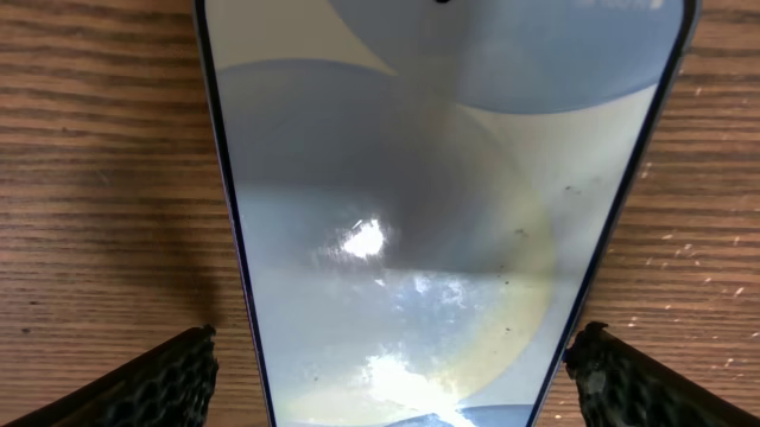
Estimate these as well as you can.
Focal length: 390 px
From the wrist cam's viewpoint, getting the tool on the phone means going up.
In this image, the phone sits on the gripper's right.
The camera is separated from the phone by 0.070 meters.
